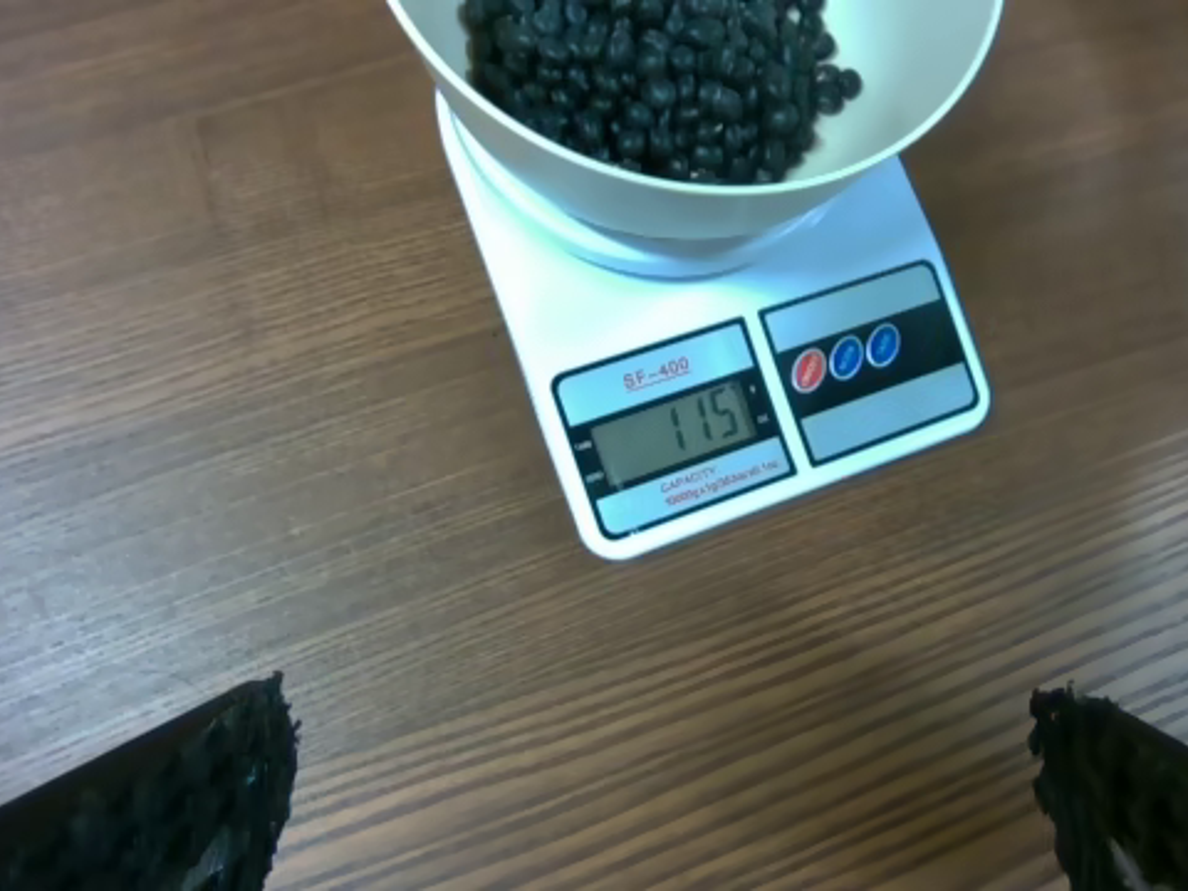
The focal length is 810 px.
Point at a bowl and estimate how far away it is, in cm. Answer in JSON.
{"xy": [916, 40], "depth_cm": 24.2}
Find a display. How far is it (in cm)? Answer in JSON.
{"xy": [686, 429], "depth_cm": 26.2}
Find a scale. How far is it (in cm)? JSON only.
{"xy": [751, 367], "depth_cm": 26.8}
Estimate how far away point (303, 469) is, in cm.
25.8
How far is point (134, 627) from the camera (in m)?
0.242
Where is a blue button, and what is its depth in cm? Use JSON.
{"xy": [884, 347], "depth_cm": 27.7}
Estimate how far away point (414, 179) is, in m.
0.283
